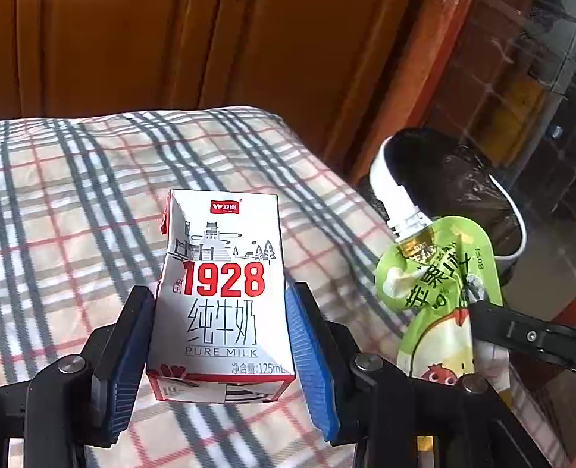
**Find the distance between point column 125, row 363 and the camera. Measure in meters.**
I'd estimate 0.077 meters.

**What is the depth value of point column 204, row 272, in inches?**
4.6 inches or so.

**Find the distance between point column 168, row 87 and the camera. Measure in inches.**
Roughly 30.4 inches from the viewpoint.

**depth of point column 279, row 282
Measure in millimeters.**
The camera is 119 millimeters from point column 279, row 282.

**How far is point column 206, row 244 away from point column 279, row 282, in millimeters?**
Approximately 28 millimeters.

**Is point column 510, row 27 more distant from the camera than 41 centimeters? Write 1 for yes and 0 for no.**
1

